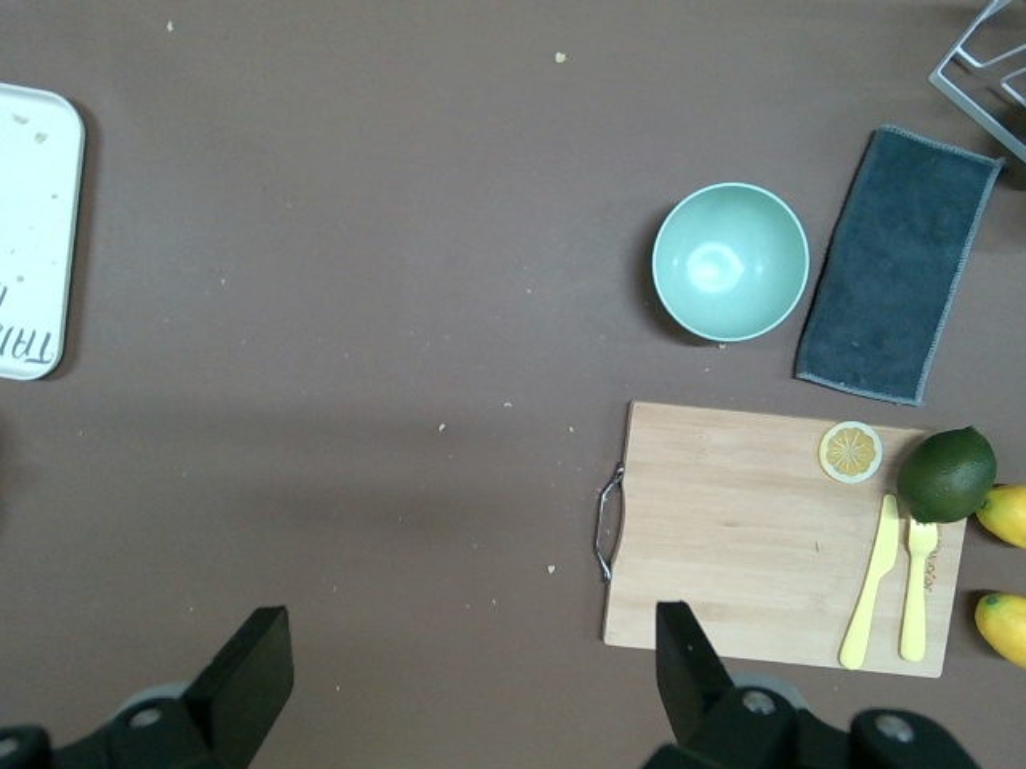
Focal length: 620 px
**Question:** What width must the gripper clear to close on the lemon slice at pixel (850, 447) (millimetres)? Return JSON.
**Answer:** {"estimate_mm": 59}

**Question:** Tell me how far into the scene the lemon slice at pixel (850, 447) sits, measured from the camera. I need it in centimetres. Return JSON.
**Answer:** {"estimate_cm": 57.4}

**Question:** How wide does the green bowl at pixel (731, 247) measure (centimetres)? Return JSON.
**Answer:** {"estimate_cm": 13.0}

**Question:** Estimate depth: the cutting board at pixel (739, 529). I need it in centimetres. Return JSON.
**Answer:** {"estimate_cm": 58.3}

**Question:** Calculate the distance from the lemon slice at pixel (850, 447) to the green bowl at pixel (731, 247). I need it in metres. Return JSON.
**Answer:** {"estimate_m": 0.217}

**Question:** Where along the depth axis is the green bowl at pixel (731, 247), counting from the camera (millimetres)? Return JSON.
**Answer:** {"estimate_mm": 558}

